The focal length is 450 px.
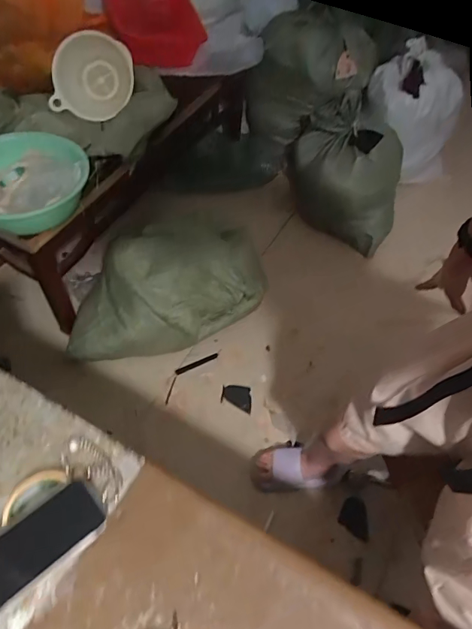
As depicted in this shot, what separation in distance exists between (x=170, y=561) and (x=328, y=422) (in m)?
0.883

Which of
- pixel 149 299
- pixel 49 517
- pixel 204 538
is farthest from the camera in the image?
pixel 149 299

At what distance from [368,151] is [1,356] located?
1444 mm

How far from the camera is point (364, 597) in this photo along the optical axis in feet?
1.762

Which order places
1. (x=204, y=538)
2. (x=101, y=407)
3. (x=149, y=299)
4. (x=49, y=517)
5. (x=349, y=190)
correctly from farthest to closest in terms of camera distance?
(x=349, y=190) > (x=101, y=407) > (x=149, y=299) > (x=49, y=517) > (x=204, y=538)

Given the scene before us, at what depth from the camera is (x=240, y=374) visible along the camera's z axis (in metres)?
1.483

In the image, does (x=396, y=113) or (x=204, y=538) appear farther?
(x=396, y=113)

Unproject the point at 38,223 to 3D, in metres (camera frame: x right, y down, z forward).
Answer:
(-0.474, -0.219, 1.073)

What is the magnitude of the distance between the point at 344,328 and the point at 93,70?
1.175m

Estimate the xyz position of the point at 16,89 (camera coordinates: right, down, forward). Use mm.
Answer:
(-647, -662, 1315)

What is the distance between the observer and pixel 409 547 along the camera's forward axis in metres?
1.164

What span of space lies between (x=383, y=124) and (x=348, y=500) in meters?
1.379

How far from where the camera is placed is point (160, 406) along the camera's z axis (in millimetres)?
1420

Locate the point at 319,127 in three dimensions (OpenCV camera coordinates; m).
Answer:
(0.313, -0.700, 1.668)

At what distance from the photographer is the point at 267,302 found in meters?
1.625

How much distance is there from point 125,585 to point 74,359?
1.028 metres

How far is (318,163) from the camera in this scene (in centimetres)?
170.6

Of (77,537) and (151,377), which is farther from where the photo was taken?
(151,377)

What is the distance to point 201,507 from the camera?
22.63 inches

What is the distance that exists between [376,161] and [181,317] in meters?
0.982

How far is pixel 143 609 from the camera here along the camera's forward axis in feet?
1.667

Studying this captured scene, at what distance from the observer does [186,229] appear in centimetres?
143.6

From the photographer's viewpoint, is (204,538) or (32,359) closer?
(204,538)
